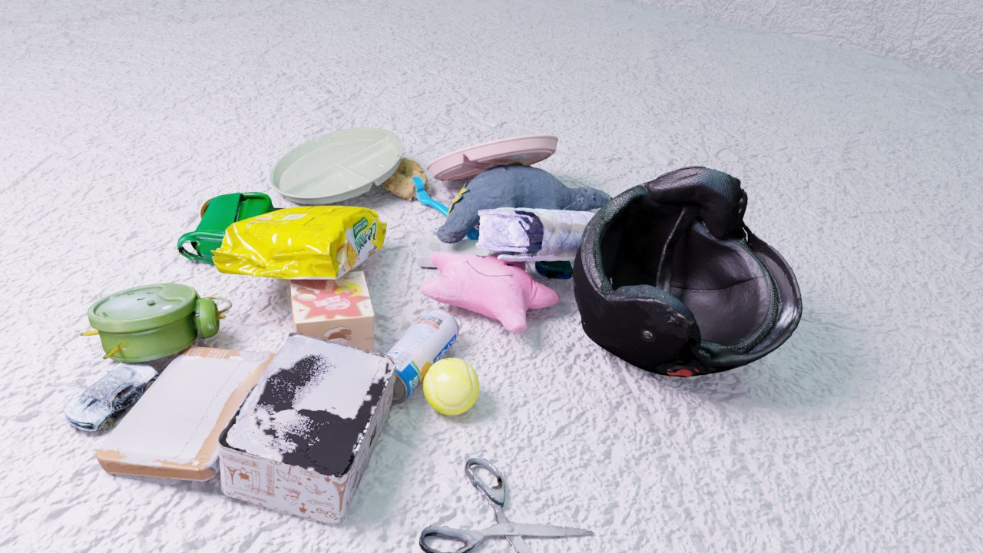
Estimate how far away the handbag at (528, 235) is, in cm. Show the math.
Opposite edges: (478, 215), (595, 215)
Actual size parallel to the image plane ≈ 16.4 cm
Size in the image = 595 − 478 = 117 px
Focal length ≈ 700 px
Distance from the camera = focal length × actual size / size in the image = 700 × 16.4 / 117 = 98.1 cm
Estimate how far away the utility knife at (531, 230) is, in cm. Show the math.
Opposite edges: (480, 232), (581, 235)
Actual size parallel to the image plane ≈ 15.8 cm
Size in the image = √((581 − 480)² + (235 − 232)²) = 101 px
Distance from the camera = focal length × actual size / size in the image = 700 × 15.8 / 101 = 109.5 cm
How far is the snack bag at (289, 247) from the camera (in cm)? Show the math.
Opposite edges: (222, 242), (384, 242)
Actual size parallel to the image plane ≈ 21.5 cm
Size in the image = 384 − 222 = 162 px
Distance from the camera = focal length × actual size / size in the image = 700 × 21.5 / 162 = 92.9 cm
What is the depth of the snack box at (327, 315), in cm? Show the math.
Opposite edges: (291, 312), (374, 312)
Actual size parallel to the image plane ≈ 10.2 cm
Size in the image = 374 − 291 = 83 px
Distance from the camera = focal length × actual size / size in the image = 700 × 10.2 / 83 = 86.0 cm
